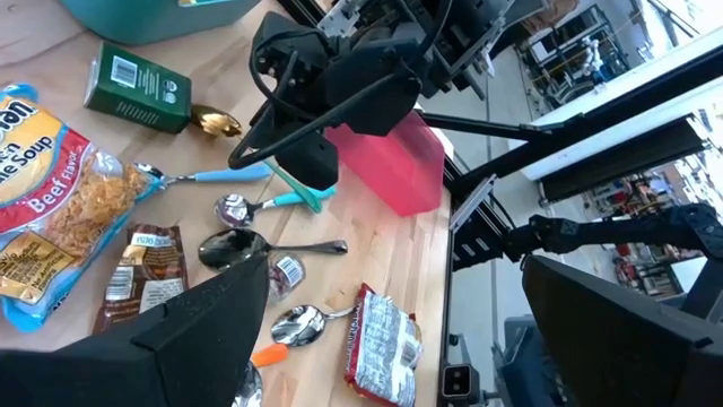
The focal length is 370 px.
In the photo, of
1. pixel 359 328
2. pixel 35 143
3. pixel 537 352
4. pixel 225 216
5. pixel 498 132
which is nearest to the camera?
pixel 35 143

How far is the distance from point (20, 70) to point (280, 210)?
0.260 meters

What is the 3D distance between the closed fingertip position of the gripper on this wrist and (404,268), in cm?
48.7

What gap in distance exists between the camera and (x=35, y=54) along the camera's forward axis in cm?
31.1

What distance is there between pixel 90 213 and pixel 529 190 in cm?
492.9

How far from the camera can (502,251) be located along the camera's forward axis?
0.914m

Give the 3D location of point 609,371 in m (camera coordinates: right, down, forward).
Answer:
(0.051, 0.034, 0.075)

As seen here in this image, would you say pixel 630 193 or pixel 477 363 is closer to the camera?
pixel 477 363

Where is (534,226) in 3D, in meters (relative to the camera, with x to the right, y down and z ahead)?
(0.412, 0.048, 0.885)

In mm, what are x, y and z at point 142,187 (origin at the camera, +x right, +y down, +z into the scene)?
(-186, -17, 305)

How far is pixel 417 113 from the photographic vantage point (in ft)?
2.297

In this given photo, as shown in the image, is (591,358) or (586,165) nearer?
(591,358)

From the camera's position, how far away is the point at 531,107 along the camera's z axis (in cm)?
501.4

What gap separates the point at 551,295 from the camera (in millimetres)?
93

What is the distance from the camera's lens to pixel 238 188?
1.352 feet

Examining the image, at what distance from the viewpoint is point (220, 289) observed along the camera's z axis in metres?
0.082

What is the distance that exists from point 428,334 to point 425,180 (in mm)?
273

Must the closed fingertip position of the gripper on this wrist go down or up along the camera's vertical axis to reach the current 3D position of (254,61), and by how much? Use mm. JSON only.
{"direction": "up", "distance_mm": 133}

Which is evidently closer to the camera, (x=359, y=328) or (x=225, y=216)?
(x=225, y=216)

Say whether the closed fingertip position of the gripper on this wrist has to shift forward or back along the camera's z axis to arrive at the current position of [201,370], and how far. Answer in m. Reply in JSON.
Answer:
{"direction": "back", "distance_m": 0.038}

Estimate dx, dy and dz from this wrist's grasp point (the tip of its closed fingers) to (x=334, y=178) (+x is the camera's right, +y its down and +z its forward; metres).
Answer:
(-0.038, -0.046, 0.229)

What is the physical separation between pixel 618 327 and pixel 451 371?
1.676 ft

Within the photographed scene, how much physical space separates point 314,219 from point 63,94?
0.281 m

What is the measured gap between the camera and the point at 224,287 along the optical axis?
0.273 ft

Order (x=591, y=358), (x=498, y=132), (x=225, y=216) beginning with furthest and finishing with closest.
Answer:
(x=498, y=132) > (x=225, y=216) > (x=591, y=358)

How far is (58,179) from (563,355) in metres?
0.314

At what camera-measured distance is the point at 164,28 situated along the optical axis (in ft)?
1.246
